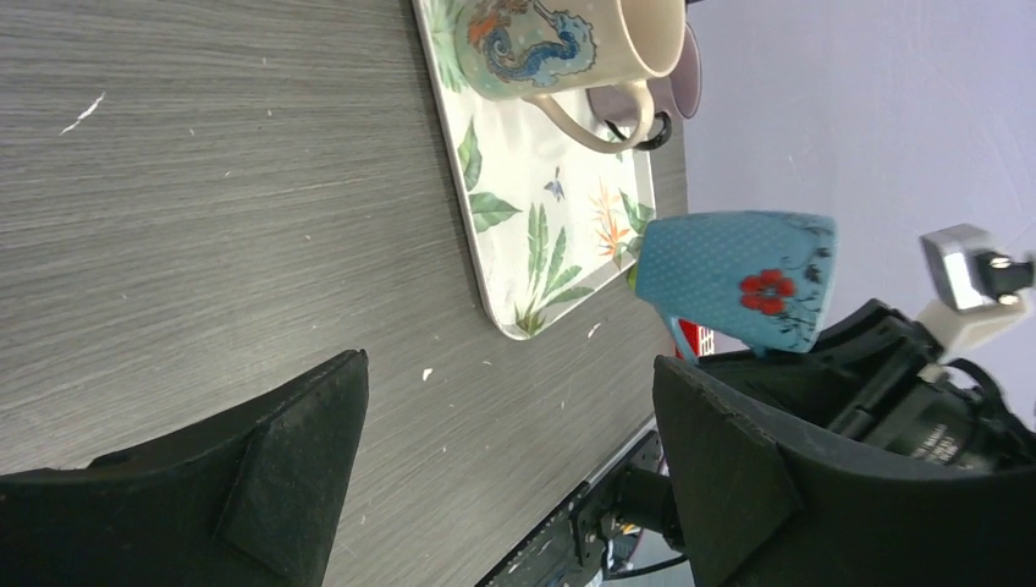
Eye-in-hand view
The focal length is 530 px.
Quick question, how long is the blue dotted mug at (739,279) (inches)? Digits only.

4.1

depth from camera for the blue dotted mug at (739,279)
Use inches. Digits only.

11.5

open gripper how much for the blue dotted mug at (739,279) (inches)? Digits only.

2.9

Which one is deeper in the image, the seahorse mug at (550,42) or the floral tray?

floral tray

